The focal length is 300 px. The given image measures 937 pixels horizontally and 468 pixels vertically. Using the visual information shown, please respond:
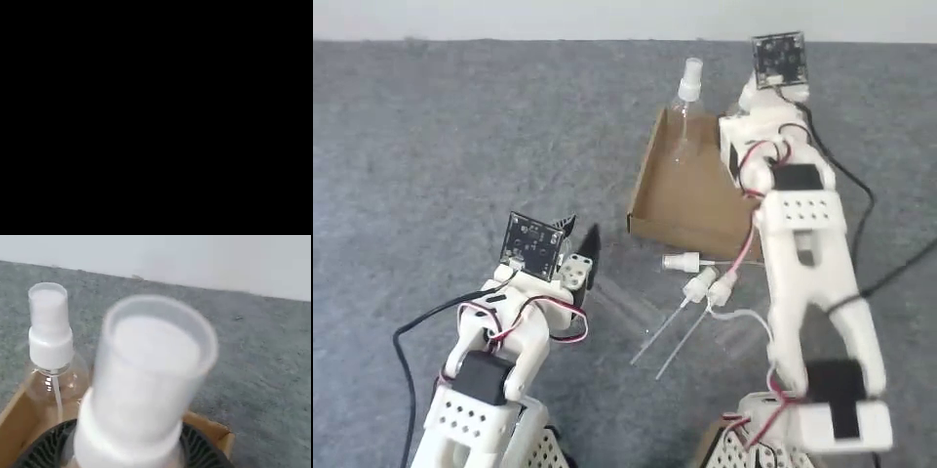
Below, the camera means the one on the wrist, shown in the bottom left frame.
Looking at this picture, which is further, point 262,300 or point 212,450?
point 262,300

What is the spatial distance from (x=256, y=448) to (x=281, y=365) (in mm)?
112

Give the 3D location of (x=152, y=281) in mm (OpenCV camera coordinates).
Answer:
(-4, -93, 403)

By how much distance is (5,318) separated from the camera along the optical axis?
0.331 metres

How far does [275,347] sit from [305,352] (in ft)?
0.117

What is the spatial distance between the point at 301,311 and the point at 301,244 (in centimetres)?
9.0

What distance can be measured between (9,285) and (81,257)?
94 millimetres

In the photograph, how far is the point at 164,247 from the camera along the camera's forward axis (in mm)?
359

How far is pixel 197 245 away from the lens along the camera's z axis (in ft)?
1.160

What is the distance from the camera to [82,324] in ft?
1.147

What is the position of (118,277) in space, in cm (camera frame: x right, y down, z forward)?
(-4.8, -9.7, 39.2)

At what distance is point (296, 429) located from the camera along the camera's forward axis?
0.312 metres

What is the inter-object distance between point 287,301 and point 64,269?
11.46 inches

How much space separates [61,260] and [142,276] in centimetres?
10.5

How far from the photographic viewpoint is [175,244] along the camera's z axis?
0.354m

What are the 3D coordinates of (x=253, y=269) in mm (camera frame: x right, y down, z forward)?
(115, -98, 375)

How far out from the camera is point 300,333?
383 mm

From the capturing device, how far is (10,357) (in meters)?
0.305

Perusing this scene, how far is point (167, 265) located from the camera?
0.379 m
